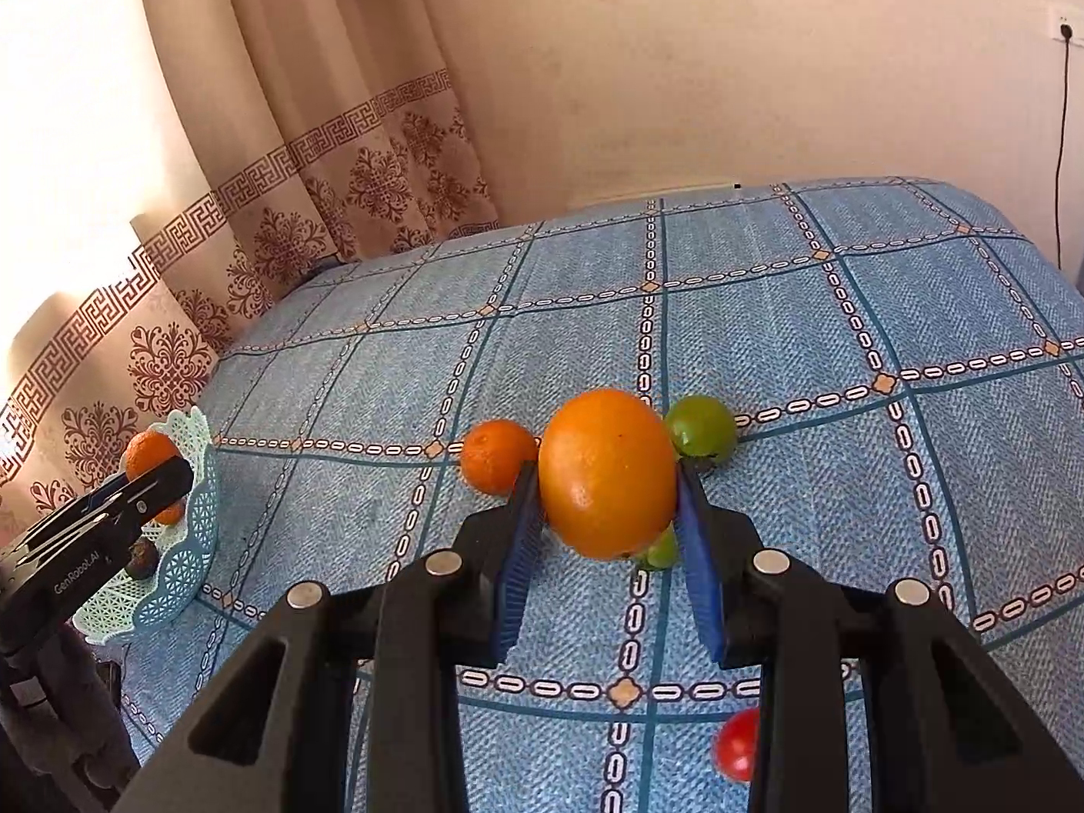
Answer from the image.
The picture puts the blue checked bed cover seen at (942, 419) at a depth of 18.4 cm.
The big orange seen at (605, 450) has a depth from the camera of 10.1 cm.
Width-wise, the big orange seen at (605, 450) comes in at 3.1 cm.
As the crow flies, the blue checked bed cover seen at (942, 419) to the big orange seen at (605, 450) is 18.2 cm.
